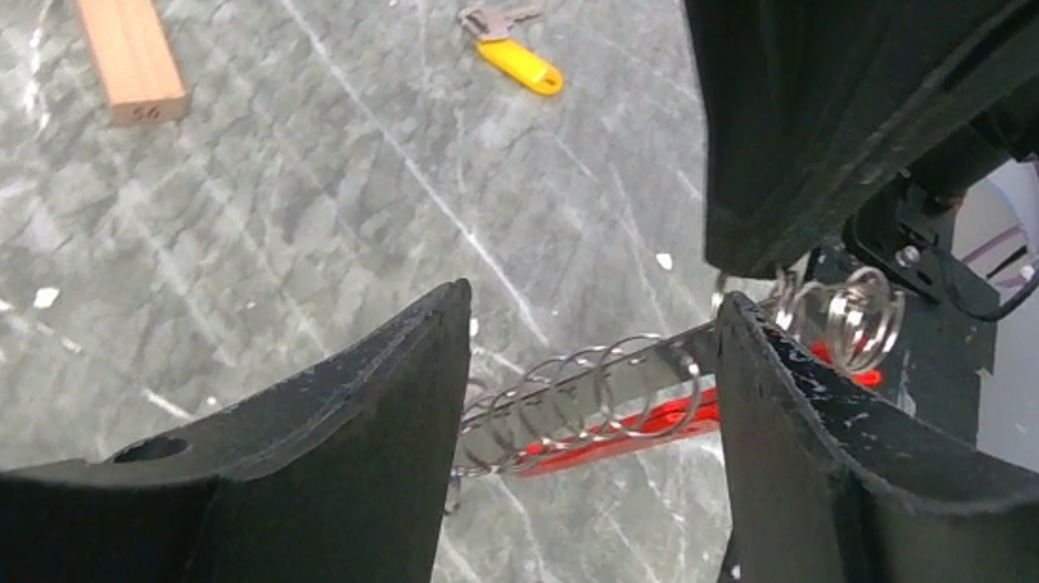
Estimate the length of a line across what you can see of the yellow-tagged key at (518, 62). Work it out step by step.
Actual size ≈ 4.5 cm
Opposite edges: (482, 39), (559, 89)
Size in the image = √((559 - 482)² + (89 - 39)²) = 92 px
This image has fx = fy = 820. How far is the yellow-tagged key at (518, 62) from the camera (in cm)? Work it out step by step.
Distance from the camera = focal length · actual size / size in the image = 820 · 4.5 / 92 = 40.1 cm
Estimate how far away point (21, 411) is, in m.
0.241
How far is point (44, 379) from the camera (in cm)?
24.8
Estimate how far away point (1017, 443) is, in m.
0.439
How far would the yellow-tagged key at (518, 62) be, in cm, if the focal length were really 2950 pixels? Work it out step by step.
Distance from the camera = focal length · actual size / size in the image = 2950 · 4.5 / 92 = 144.3 cm
